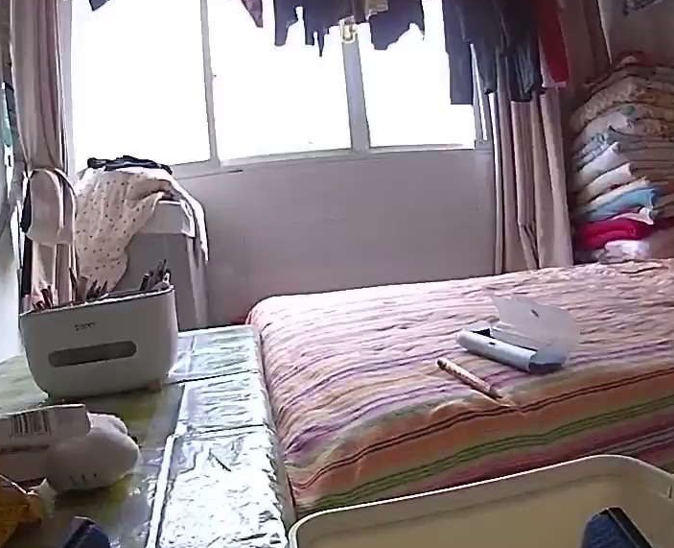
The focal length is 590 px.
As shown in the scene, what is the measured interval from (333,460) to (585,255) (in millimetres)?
2771

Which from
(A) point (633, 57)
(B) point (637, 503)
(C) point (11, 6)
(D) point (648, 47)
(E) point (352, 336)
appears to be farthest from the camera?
(D) point (648, 47)

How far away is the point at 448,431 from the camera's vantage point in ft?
1.535

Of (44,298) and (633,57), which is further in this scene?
(633,57)

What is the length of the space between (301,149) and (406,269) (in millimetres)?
848

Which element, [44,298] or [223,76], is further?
[223,76]

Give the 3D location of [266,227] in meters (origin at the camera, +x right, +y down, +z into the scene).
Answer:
(-0.361, -0.238, 3.003)

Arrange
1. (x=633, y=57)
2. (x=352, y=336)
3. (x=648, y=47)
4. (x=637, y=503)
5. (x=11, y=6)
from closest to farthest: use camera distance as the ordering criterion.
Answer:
1. (x=637, y=503)
2. (x=352, y=336)
3. (x=11, y=6)
4. (x=633, y=57)
5. (x=648, y=47)

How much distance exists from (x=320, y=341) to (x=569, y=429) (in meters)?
0.510

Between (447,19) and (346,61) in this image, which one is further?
(346,61)

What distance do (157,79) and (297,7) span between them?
0.854 meters

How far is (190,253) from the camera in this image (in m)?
2.393

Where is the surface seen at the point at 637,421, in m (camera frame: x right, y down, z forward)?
(0.285, 0.133, 0.495)

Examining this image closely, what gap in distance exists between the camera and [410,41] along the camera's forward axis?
313.1 centimetres

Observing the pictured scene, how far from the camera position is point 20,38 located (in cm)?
176.6

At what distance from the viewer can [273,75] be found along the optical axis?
3.047m

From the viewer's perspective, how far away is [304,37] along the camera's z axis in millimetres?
2665

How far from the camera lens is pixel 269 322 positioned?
1.284 m

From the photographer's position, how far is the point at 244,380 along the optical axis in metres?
0.702

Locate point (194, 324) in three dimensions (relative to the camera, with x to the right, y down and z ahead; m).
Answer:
(-0.596, 0.204, 2.409)

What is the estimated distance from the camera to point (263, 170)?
3.000 metres

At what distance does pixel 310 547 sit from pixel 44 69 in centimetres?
205.9

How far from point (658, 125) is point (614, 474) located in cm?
274.0
